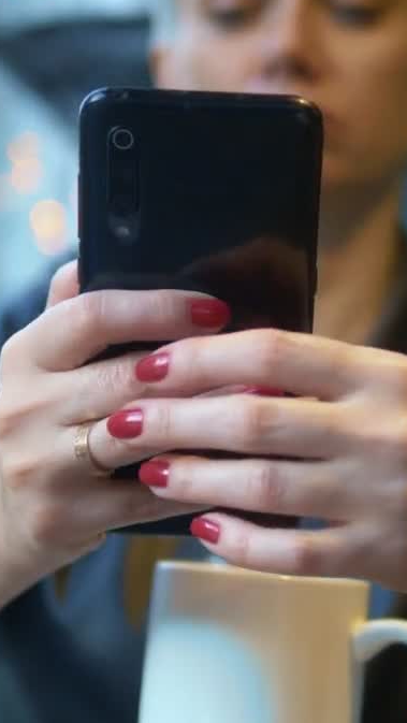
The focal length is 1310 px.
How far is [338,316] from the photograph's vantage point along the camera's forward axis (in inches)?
42.1

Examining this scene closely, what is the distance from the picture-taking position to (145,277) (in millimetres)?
503

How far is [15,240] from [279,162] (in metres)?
1.00

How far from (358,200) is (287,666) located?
0.71m

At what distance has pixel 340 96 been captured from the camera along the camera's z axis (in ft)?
3.73

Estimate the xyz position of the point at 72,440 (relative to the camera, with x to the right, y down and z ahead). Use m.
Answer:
(-0.05, 0.03, 0.52)

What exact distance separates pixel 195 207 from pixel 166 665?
183mm

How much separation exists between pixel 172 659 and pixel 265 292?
15 centimetres

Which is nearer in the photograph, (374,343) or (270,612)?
(270,612)

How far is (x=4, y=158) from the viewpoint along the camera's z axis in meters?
1.48

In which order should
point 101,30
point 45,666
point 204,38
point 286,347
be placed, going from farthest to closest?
point 101,30 → point 204,38 → point 45,666 → point 286,347

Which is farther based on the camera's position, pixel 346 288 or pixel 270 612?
pixel 346 288

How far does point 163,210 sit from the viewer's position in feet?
1.64

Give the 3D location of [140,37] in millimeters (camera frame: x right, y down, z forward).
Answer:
(-69, -354, 1433)

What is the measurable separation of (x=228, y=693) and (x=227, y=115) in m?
0.22

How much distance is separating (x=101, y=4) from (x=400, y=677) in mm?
898

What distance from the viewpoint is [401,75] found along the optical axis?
121 cm

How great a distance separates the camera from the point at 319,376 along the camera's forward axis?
0.46m

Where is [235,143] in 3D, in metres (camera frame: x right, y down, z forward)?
(0.01, -0.08, 0.50)

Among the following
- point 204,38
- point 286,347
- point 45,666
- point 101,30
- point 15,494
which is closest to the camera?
point 286,347

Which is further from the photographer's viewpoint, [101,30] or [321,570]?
[101,30]

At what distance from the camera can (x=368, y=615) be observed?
0.88m

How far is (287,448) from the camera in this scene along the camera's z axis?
1.53 ft
